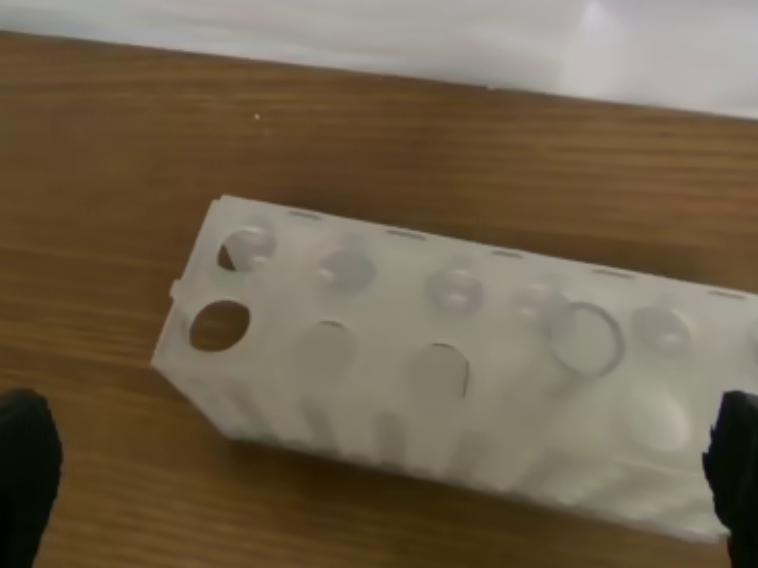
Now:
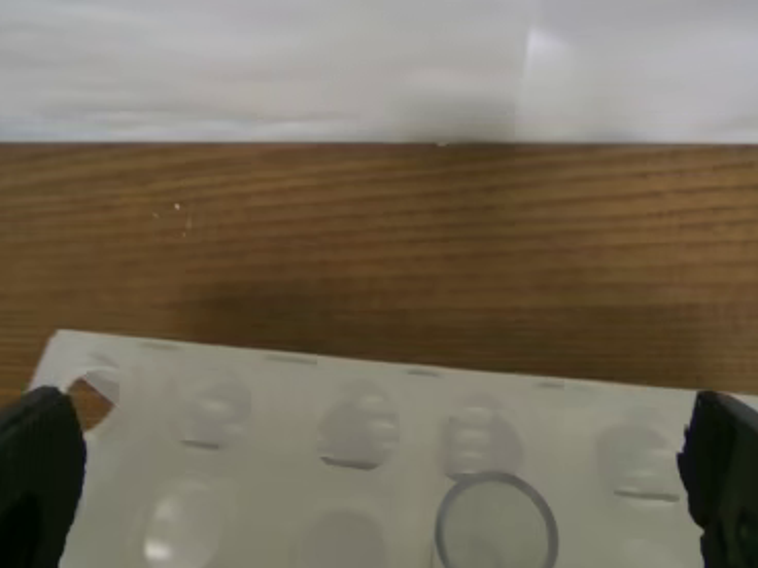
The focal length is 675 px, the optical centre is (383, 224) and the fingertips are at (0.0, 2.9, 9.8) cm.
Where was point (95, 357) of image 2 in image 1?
[253, 218]
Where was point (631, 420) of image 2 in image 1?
[658, 304]
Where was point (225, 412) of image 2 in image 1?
[353, 269]
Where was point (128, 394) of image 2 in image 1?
[280, 248]
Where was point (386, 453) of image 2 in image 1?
[471, 311]
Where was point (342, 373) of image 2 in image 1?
[445, 248]
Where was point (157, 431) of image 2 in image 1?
[302, 277]
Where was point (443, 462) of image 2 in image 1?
[515, 321]
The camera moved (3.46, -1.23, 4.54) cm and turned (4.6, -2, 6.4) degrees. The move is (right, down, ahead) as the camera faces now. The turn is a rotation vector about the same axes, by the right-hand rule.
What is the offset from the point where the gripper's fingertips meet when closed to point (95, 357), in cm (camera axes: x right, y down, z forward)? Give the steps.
Same point in image 1: (253, 218)
Lens distortion: small
Without the rotation = (253, 218) rotated by (-4.6, 2, -6.4) degrees = (280, 285)
Disparity in x = 280 − 95 = 185 px
Pixels from centre = 280 − 383 = -103 px
Depth = (focal length × move right − pixels from centre × move ahead) / disparity = (675 × 3.46 − (-103) × 4.54) / 185 = (2335.5 − (-467.62)) / 185 = 2803.12 / 185 = 15.2 cm
Right of the camera = (x − centre x) × depth / focal length = (95 − 383) × 15.2 / 675 = -6.5 cm
Down from the camera = (y − centre y) × depth / focal length = (357 − 224) × 15.2 / 675 = 3.0 cm
Offset = (right, down, depth) − fingertips = (-6.5, 3.0, 15.2) − (0.0, 2.9, 9.8) = (-6.5, 0.1, 5.4) cm
Is that point where the fingertips would close? no
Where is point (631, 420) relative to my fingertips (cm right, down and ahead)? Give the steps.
Same point in image 1: (658, 304)
Lens distortion: small
Without the rotation = (658, 304) rotated by (-4.6, 2, -6.4) degrees = (700, 328)
Disparity in y = 328 − 420 = -92 px
Pixels from centre = 328 − 224 = 104 px
Depth = (focal length × move down − pixels from centre × move ahead) / disparity = (675 × (-1.23) − 104 × 4.54) / (-92) = (-830.25 − 472.16) / (-92) = -1302.41 / (-92) = 14.2 cm
Right of the camera = (x − centre x) × depth / focal length = (631 − 383) × 14.2 / 675 = 5.2 cm
Down from the camera = (y − centre y) × depth / focal length = (420 − 224) × 14.2 / 675 = 4.1 cm
Offset = (right, down, depth) − fingertips = (5.2, 4.1, 14.2) − (0.0, 2.9, 9.8) = (5.2, 1.2, 4.4) cm
Is that point where the fingertips would close? no
